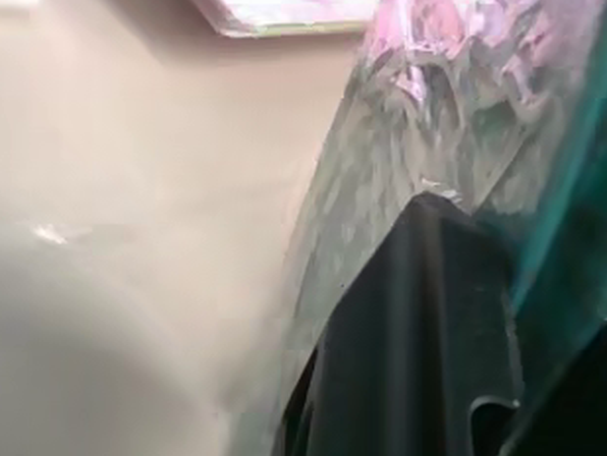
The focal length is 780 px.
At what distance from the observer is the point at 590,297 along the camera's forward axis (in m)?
0.069

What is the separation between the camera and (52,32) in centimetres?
37.5

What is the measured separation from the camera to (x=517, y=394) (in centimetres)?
6.3

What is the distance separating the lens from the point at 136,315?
0.275 meters

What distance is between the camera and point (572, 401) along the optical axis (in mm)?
71

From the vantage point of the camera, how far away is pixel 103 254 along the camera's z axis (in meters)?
0.291

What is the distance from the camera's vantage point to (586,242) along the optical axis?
0.069 metres

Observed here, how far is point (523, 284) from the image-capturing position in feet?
0.234

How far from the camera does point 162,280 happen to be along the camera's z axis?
29.1 centimetres
